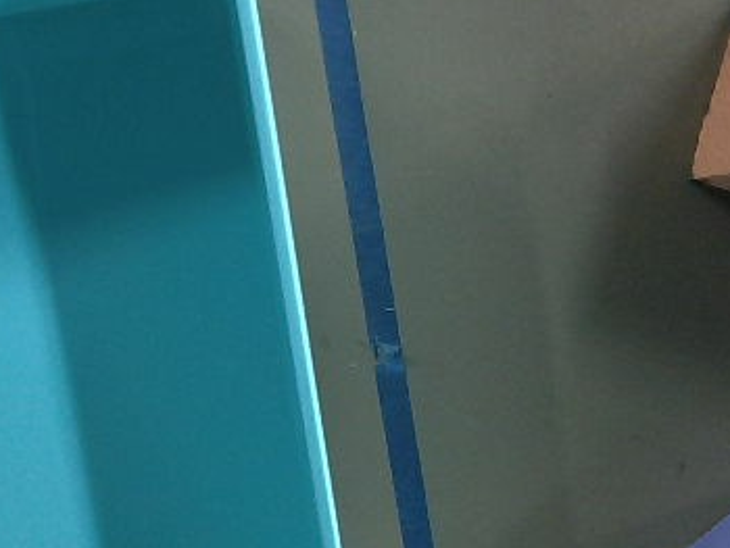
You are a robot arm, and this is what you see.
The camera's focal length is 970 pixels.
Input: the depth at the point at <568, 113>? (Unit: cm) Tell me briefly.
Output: 31.6 centimeters from the camera.
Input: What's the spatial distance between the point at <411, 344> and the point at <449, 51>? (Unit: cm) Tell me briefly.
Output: Approximately 9.4 centimeters.
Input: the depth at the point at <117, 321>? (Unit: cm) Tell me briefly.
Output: Its depth is about 31.2 centimeters.
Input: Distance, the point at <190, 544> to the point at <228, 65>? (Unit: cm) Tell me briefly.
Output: Close to 15.8 centimeters.
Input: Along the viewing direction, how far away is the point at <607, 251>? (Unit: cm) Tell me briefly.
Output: Its depth is about 31.9 centimeters.
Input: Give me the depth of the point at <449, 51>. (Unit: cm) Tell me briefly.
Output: Its depth is about 31.3 centimeters.
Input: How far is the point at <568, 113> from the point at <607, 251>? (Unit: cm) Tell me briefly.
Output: approx 4.5 centimeters
